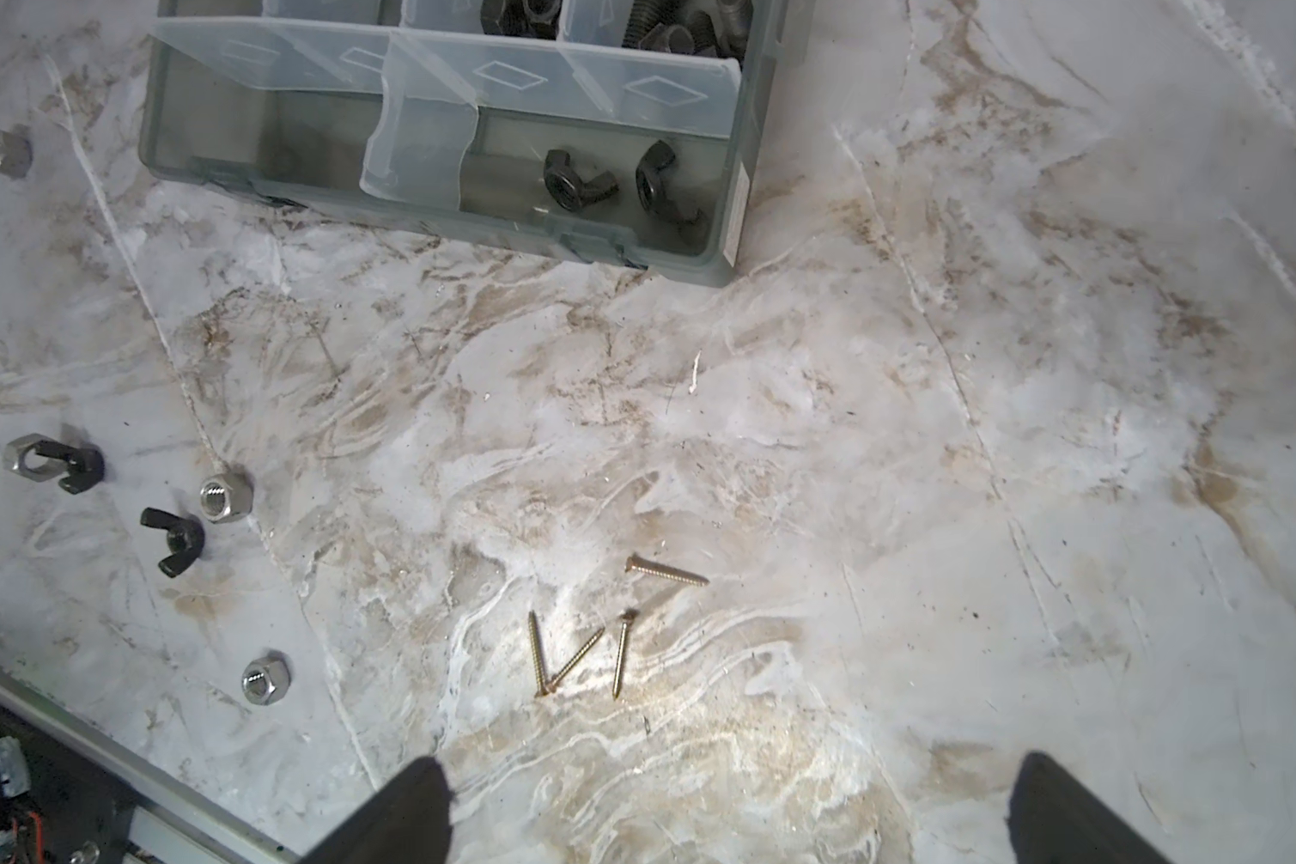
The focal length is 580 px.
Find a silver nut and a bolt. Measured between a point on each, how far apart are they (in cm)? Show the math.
Silver nut: at (225, 495), depth ≈ 31.9 cm
Bolt: at (637, 562), depth ≈ 27.8 cm
Offset in the image plane ≈ 23.5 cm
Depth offset = 31.9 − 27.8 = 4.1 cm
Distance = √(offset in the image plane² + depth offset²) = √(23.5² + 4.1²) = 23.9 cm
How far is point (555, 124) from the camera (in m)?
0.284
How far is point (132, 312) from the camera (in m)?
0.349
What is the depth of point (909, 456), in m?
0.250
